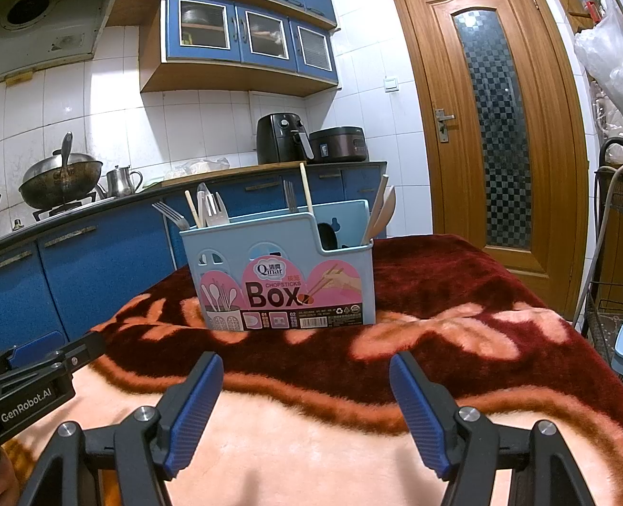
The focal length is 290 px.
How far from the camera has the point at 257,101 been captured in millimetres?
1531

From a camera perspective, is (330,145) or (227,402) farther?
(330,145)

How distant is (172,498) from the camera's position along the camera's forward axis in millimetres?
100

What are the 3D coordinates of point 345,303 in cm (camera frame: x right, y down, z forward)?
(3.2, 4.7, 26.9)

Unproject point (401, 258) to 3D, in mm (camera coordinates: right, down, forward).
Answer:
(139, 6, 439)

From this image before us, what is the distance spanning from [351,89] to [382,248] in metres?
1.456

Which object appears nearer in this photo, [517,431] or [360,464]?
[517,431]

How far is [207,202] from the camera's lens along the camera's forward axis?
1.054 ft

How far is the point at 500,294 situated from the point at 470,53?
56.91 inches

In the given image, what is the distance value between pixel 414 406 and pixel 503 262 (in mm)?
1529

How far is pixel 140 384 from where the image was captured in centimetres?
20.4

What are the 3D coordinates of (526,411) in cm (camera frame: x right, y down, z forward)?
(13.1, 9.1, 12.1)

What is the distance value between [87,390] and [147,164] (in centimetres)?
119.1

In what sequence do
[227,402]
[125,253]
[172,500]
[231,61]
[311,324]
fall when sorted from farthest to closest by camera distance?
[231,61], [125,253], [311,324], [227,402], [172,500]

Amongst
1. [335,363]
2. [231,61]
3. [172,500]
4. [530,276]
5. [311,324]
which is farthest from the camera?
[530,276]

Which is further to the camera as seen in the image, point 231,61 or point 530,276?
point 530,276

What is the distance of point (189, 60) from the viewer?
3.005ft

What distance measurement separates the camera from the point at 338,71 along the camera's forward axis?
1.570 metres

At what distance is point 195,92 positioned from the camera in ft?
4.097

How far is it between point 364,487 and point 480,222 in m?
1.503

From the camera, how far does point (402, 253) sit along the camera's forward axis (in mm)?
456

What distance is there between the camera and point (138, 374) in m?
0.218

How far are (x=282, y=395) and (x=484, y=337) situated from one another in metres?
0.169
